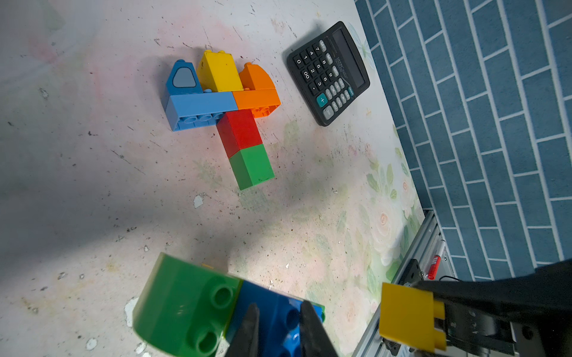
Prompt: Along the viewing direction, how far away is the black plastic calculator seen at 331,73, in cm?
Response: 34.1 cm

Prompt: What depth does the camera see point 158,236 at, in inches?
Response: 7.2 in

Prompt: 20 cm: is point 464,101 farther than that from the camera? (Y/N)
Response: Y

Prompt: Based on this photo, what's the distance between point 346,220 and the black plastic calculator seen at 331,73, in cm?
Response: 23.8 cm

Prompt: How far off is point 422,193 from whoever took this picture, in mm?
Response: 600 mm

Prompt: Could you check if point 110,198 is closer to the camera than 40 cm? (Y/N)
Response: Y

